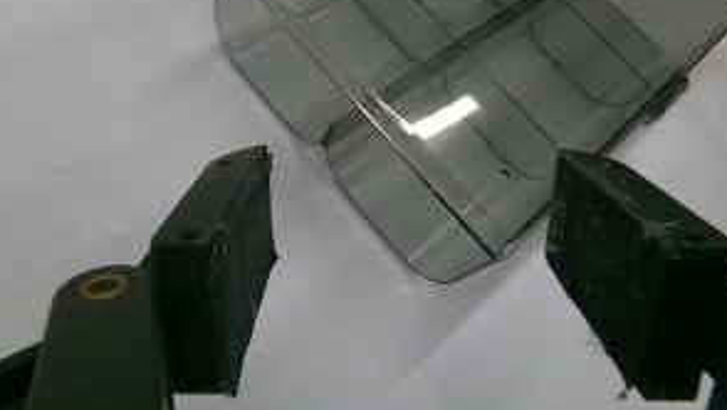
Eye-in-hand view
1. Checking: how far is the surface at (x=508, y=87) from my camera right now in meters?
Depth: 0.219 m.
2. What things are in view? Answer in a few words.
Clear grey plastic case, black gripper jaws, white surface
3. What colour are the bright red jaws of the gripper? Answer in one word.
Black
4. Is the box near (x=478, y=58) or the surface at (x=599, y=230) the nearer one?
The surface at (x=599, y=230) is nearer the lens.
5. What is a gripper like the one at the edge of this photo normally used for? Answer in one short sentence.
It is used to grasp and hold objects.
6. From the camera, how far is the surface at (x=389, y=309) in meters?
The depth is 0.174 m.
